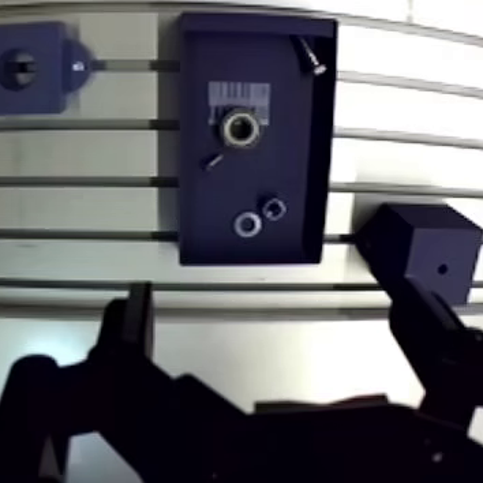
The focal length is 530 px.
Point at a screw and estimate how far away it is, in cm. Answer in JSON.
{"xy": [315, 63], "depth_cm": 39.9}
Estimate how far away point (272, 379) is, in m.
0.516
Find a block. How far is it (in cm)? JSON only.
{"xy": [425, 253], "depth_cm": 40.5}
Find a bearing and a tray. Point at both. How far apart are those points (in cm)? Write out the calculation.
Bearing: at (239, 127), depth ≈ 42.8 cm
Tray: at (201, 232), depth ≈ 46.3 cm
Offset across the image ≈ 9.2 cm
Depth offset = 46.3 − 42.8 = 3.5 cm
Total distance = √(offset across the image² + depth offset²) = √(9.2² + 3.5²) = 9.8 cm
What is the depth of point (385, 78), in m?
0.428
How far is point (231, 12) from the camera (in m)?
0.406
